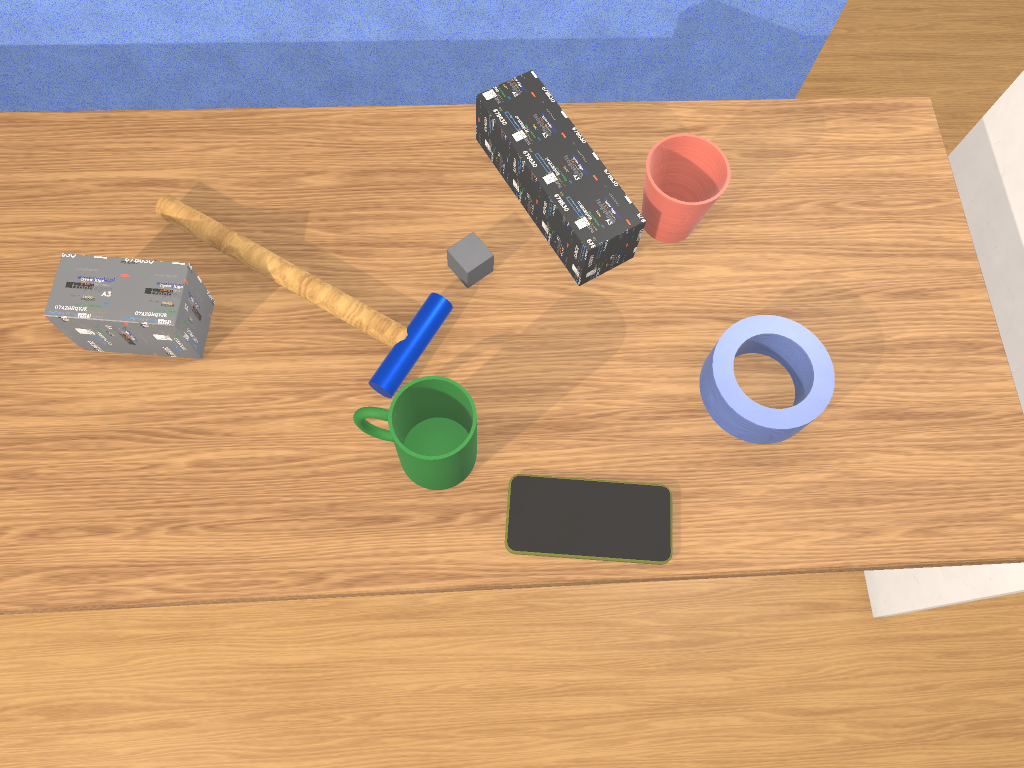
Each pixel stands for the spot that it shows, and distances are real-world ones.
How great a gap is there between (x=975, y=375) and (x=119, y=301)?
2.702ft

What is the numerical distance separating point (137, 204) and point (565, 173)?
1.466 feet

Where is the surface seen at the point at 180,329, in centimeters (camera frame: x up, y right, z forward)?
(4.9, -29.8, 72.6)

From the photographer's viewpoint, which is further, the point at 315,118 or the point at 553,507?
the point at 315,118

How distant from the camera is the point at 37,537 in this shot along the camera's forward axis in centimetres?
71.8

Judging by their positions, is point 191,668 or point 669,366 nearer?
point 669,366

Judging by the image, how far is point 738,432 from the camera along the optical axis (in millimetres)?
766

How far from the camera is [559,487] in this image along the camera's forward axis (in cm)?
74.5

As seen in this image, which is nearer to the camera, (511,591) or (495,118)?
(495,118)

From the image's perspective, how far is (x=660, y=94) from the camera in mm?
1309

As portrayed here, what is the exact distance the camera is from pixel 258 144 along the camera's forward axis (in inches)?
34.46

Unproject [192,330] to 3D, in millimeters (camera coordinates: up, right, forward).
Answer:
(50, -298, 754)

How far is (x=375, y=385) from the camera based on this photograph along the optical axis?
0.761 metres

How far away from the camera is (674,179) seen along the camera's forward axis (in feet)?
2.770

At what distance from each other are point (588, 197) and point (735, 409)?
247mm

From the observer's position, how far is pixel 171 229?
83.4cm

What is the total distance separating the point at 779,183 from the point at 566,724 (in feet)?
2.780
